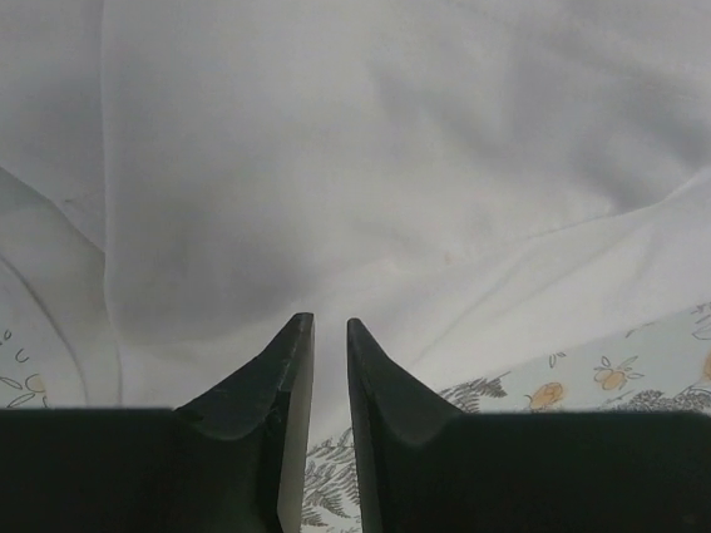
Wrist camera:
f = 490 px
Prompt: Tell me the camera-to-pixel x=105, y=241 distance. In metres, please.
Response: 0.148 m

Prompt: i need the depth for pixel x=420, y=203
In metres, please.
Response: 0.165 m

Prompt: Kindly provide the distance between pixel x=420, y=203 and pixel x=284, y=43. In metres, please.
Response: 0.066 m

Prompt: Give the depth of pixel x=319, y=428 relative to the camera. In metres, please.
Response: 0.220 m

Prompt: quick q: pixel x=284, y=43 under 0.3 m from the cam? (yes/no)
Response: Yes

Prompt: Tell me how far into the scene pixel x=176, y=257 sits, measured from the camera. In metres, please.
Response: 0.155 m

